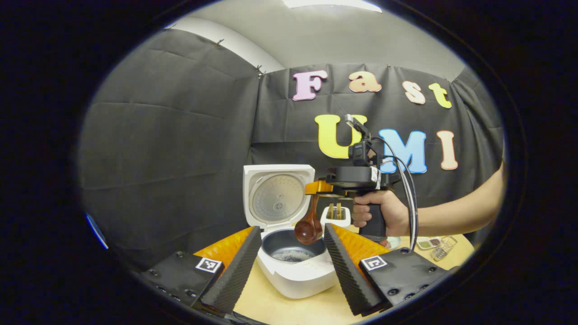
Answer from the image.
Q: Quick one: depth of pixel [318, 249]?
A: 476 millimeters
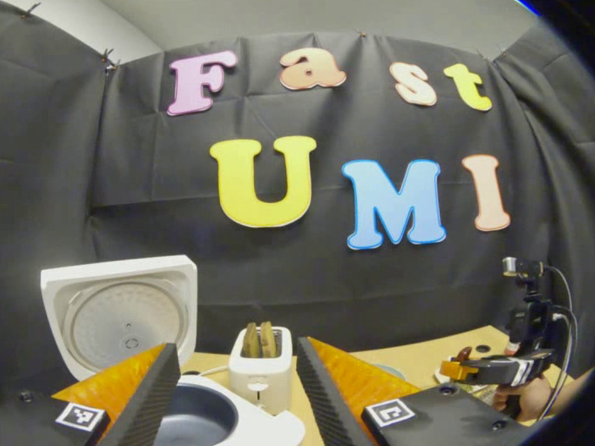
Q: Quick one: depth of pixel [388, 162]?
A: 875 millimeters
